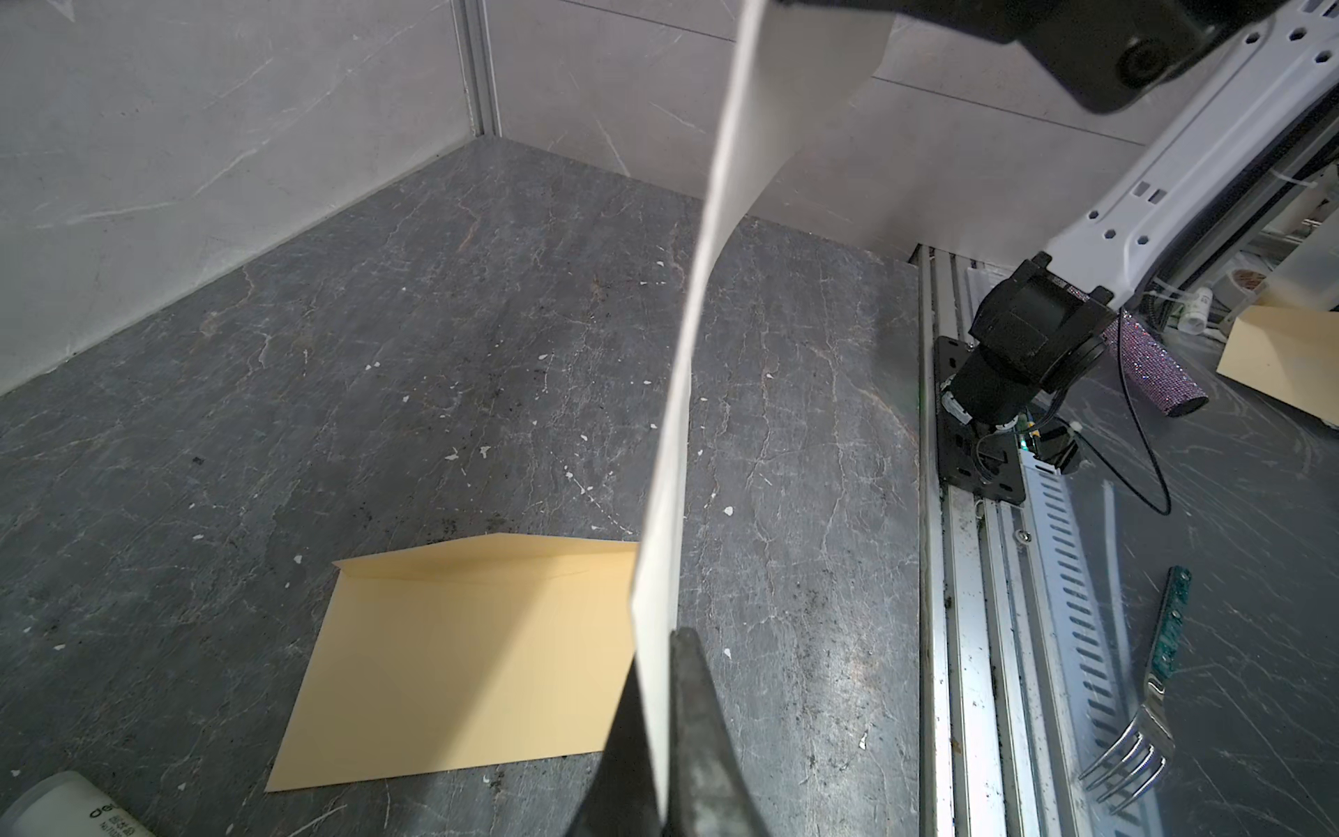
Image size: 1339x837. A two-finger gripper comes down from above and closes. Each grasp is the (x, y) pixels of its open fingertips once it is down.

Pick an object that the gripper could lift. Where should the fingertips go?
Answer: [[490, 528], [491, 589]]

